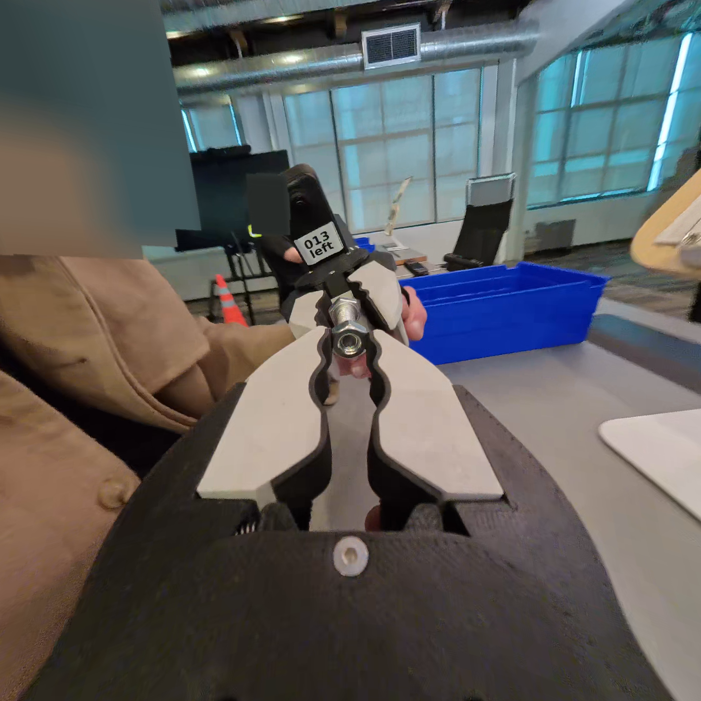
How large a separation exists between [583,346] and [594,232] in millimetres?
6047

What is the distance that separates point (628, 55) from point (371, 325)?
6865 millimetres

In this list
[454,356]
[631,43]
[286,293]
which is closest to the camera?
[454,356]

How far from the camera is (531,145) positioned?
439.7cm

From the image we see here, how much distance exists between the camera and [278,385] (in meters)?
0.09

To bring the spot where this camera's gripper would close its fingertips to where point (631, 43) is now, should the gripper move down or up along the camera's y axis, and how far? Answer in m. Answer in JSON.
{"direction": "up", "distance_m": 4.190}

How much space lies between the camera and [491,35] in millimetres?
3562

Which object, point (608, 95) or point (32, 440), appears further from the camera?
point (608, 95)

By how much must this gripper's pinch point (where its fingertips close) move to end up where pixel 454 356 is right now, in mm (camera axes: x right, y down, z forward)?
(161, 16, 313)

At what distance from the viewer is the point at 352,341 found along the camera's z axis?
0.14 meters

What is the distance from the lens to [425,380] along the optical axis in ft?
0.32

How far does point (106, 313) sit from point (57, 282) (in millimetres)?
51

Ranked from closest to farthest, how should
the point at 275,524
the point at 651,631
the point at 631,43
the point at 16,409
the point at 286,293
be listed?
the point at 275,524
the point at 651,631
the point at 16,409
the point at 286,293
the point at 631,43

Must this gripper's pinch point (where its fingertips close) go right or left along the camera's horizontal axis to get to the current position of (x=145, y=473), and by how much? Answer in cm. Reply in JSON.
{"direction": "left", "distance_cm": 18.9}

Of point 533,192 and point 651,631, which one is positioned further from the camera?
point 533,192

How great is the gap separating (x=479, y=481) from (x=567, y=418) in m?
0.32

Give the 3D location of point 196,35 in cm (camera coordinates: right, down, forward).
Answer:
(-177.9, -362.7, 339.1)

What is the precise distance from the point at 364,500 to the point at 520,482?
217 mm

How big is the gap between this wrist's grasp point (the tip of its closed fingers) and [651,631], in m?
0.23

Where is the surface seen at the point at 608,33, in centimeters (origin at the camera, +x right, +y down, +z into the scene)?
(315.0, -386.3, 358.7)

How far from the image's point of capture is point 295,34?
363.6 centimetres

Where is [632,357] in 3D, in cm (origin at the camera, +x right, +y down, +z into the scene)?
(39.1, 1.0, 40.8)

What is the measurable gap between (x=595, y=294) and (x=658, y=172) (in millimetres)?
6710

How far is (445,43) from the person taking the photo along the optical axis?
356.1 cm

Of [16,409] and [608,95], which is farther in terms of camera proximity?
[608,95]

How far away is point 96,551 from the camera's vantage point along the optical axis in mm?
188

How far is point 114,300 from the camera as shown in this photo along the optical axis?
26.0cm
